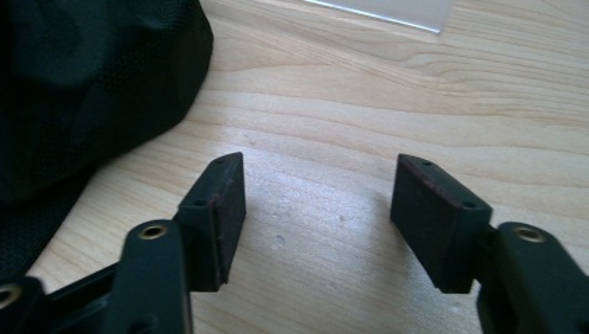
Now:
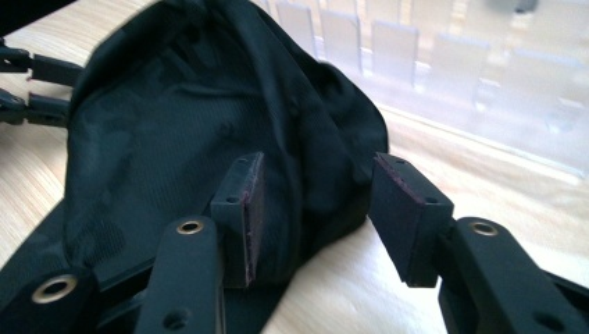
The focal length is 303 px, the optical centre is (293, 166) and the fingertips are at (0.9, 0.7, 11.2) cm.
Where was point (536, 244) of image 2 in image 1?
[396, 109]
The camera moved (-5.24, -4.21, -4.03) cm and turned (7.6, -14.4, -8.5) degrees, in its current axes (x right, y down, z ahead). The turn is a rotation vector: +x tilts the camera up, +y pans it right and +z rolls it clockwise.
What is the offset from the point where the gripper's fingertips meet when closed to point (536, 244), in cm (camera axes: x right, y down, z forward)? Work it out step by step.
Same point in image 1: (396, 109)
Lens distortion: small
Without the rotation = (396, 109) rotated by (-7.6, 14.4, 8.5) degrees = (494, 169)
Parallax in y = 169 - 244 = -75 px
Pixels from centre = 169 - 166 = 3 px
Depth = (focal length × move down - pixels from centre × move ahead) / parallax = (303 × (-4.21) - 3 × (-4.03)) / (-75) = (-1275.63 - (-12.09)) / (-75) = -1263.54 / (-75) = 16.8 cm
Right of the camera ≈ 13.6 cm
Down from the camera ≈ 4.4 cm
From the fingertips = (right, down, depth) - fingertips = (13.6, 4.4, 16.8) - (0.9, 0.7, 11.2) = (12.7, 3.7, 5.6) cm
Would closing now pinch that exact spot? no
